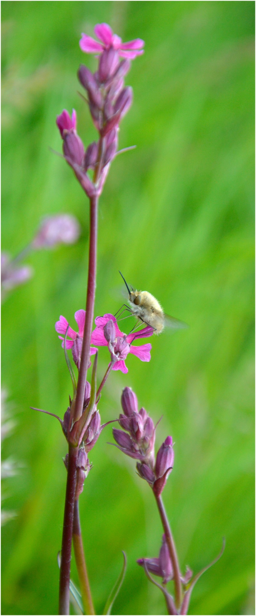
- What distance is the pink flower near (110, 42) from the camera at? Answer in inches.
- about 6.4 inches
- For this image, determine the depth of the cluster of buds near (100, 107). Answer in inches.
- about 6.2 inches
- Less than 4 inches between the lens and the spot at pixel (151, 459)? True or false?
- false
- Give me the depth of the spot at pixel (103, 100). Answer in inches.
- about 6.2 inches
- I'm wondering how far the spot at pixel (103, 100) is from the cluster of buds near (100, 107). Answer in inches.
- about 0.1 inches
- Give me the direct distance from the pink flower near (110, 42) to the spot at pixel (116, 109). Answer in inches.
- about 0.8 inches
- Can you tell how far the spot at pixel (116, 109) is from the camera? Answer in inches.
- about 6.2 inches
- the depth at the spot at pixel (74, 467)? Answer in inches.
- about 5.9 inches
